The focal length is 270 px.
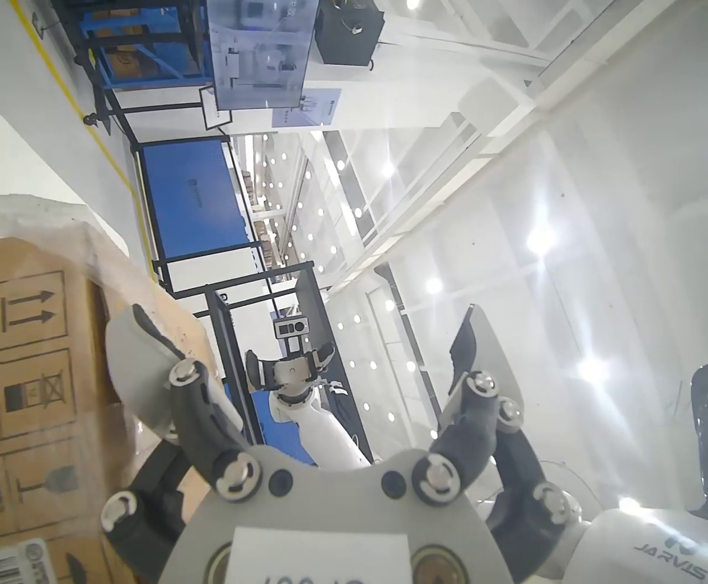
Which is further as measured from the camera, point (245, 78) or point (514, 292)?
point (514, 292)

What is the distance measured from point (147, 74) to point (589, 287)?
609.4 centimetres

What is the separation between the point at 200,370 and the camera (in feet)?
0.267

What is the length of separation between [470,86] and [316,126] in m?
2.395

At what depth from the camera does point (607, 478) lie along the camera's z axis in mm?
3727

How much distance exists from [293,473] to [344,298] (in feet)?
21.604

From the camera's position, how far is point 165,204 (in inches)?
116.37

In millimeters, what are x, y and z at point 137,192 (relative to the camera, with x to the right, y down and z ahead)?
(-2218, -1153, 2815)

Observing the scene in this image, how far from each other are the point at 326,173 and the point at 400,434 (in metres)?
5.801

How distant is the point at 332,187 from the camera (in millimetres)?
5449

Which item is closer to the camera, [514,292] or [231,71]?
[231,71]

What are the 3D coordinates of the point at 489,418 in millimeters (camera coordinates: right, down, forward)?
(42, 34, 72)

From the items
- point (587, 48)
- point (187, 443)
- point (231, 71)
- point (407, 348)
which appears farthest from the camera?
point (407, 348)

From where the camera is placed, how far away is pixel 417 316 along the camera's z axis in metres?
5.602

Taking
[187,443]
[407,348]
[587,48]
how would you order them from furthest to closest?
[407,348], [587,48], [187,443]

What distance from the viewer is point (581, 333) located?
392.8 cm

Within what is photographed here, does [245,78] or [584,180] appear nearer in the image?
[245,78]

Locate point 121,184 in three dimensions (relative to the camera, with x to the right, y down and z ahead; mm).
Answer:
(-2082, -1077, 2425)

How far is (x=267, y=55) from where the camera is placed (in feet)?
6.754

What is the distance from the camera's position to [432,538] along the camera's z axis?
0.169ft

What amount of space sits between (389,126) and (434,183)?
1352 millimetres

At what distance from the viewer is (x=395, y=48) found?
131.99 inches

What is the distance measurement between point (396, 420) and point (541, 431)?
270.9cm
